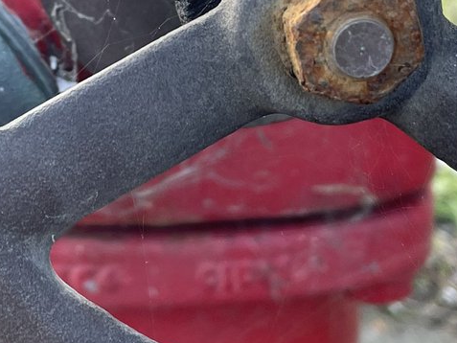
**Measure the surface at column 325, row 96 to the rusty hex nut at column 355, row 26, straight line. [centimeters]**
1.3

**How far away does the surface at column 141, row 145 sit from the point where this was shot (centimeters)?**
25.6

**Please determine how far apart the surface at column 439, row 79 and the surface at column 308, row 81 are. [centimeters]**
2.4

